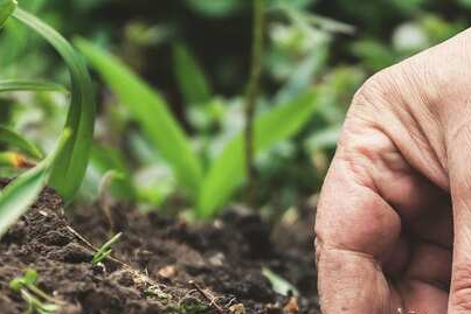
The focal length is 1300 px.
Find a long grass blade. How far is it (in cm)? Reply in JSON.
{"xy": [76, 112], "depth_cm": 39.8}
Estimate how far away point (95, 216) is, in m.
0.449
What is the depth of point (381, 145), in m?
0.406
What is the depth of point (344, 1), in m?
0.766
